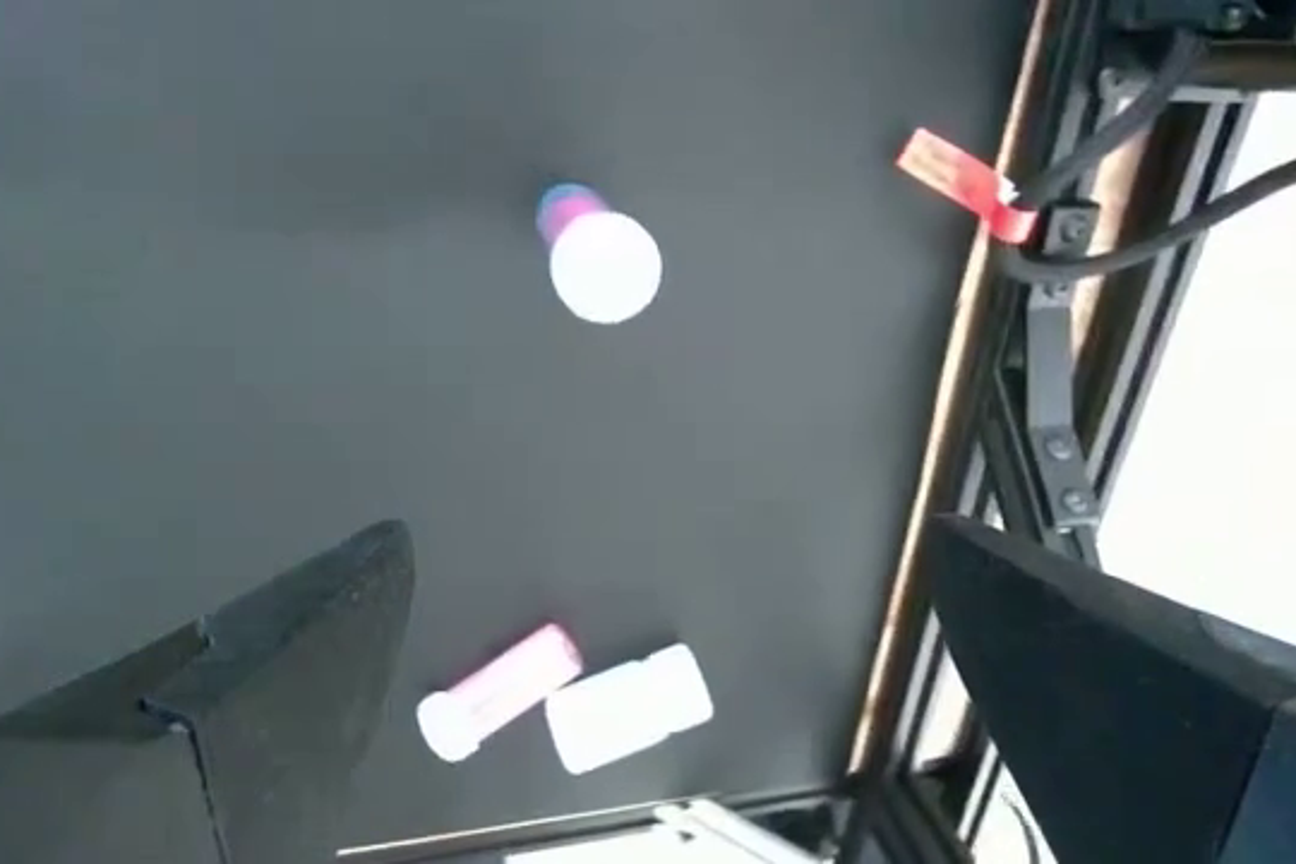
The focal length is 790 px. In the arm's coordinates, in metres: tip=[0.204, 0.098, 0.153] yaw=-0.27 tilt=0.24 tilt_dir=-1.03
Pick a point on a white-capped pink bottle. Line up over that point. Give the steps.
White-capped pink bottle: pixel (601, 260)
Spot straight below the gripper: (591, 308)
Gap right in the picture: about 0.003 m
Gap up in the picture: about 0.011 m
Picture right, in the arm's axes = (cos(yaw), sin(yaw)) = (cos(-0.27), sin(-0.27)) = (0.964, -0.267)
Picture up, in the arm's axes = (-sin(yaw), cos(yaw)) = (0.267, 0.964)
Move = gap right * picture right + gap up * picture up = 0.003 * (0.964, -0.267) + 0.011 * (0.267, 0.964) = (0.006, 0.010) m
Goal = tip + move = (0.204, 0.098) + (0.006, 0.010) = (0.210, 0.108) m
Distance to move = sqrt(0.006^2 + 0.010^2) = 0.012 m
Already lined up (within 0.02 m)? 0.012 < 0.02, so yes
